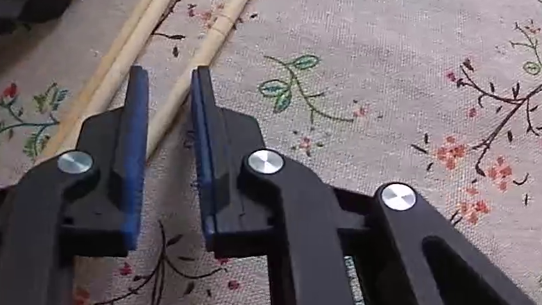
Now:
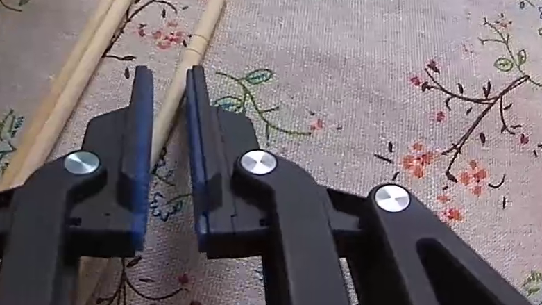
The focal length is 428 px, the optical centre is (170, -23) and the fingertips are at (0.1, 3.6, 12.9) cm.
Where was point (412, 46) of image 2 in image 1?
[450, 44]
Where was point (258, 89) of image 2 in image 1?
[304, 74]
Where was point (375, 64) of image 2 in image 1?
[416, 59]
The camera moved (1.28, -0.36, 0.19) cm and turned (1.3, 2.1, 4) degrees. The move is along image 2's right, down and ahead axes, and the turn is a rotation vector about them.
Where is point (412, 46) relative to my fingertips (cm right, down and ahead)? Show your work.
In image 1: (450, 44)
Lens distortion: too large to triangulate
Estimated depth ~ 12.5 cm
Right of the camera ~ 8.1 cm
Down from the camera ~ 2.3 cm
From the fingertips = (right, down, depth) - fingertips = (8.1, 2.3, 12.5) - (0.1, 3.6, 12.9) = (8.0, -1.3, -0.4) cm
Is that point where the fingertips would close? no
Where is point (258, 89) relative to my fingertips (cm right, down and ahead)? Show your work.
In image 1: (304, 74)
Lens distortion: too large to triangulate
Estimated depth ~ 12.8 cm
Right of the camera ~ 2.7 cm
Down from the camera ~ 3.5 cm
From the fingertips = (right, down, depth) - fingertips = (2.7, 3.5, 12.8) - (0.1, 3.6, 12.9) = (2.6, -0.1, -0.1) cm
Is that point where the fingertips would close? maybe
